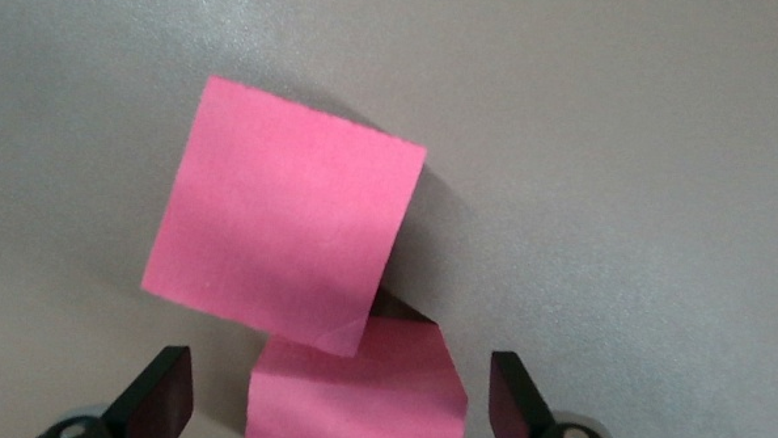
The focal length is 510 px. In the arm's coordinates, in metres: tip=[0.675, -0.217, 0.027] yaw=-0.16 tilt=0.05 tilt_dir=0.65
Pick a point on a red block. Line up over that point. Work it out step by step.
Red block: at (358, 422)
Where the gripper would land: (341, 377)
Error right in the picture ≈ 0.005 m
Error up in the picture ≈ 0.000 m
Picture right, in the arm's axes = (cos(yaw), sin(yaw)) = (cos(-0.16), sin(-0.16)) = (0.987, -0.159)
Picture up, in the arm's axes = (-sin(yaw), cos(yaw)) = (0.159, 0.987)
Move = error right × picture right + error up × picture up = 0.005 × (0.987, -0.159) + 0.000 × (0.159, 0.987) = (0.005, -0.001) m
New position = tip + move = (0.675, -0.217) + (0.005, -0.001) = (0.680, -0.218) m
Distance to move = √(0.005² + (-0.001)²) = 0.005 m
Lined up already (within 0.02 m)? 0.005 < 0.02, so yes
